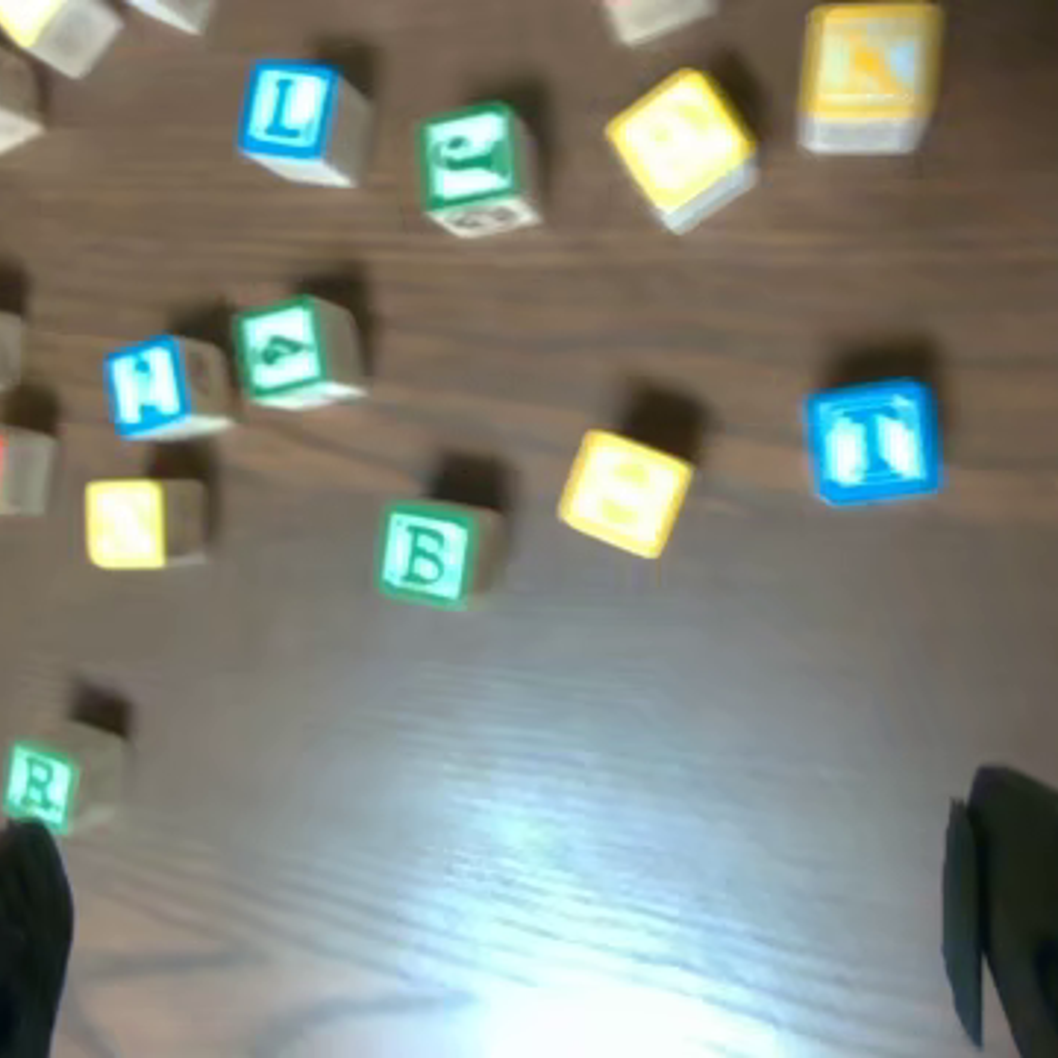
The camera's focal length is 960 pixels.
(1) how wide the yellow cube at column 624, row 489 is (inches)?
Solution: approx. 1.3 inches
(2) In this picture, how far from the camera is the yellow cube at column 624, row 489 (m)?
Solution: approx. 0.284 meters
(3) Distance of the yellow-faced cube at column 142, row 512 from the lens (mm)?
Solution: approx. 334 millimeters
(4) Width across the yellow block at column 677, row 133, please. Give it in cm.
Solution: approx. 3.2 centimeters
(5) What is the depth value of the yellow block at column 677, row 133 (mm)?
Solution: approx. 273 millimeters
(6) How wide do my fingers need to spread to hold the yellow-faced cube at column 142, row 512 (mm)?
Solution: approx. 40 millimeters
